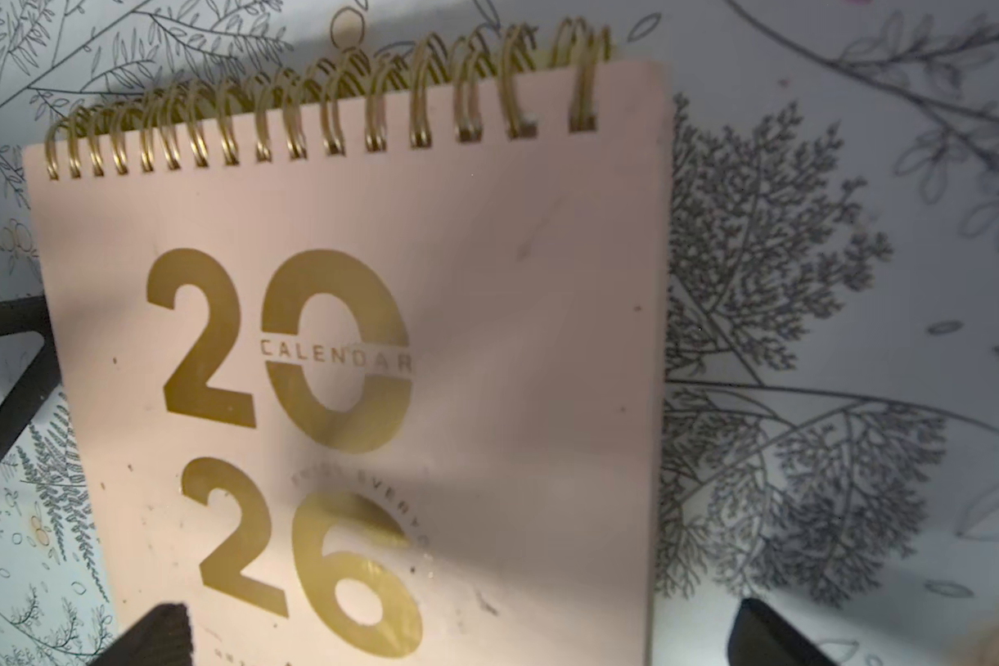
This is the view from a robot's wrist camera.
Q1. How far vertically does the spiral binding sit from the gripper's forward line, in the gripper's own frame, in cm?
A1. Up 8.0 cm.

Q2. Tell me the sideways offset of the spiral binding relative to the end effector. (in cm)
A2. Left 2.0 cm.

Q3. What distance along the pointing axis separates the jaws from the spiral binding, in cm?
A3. 6.5 cm.

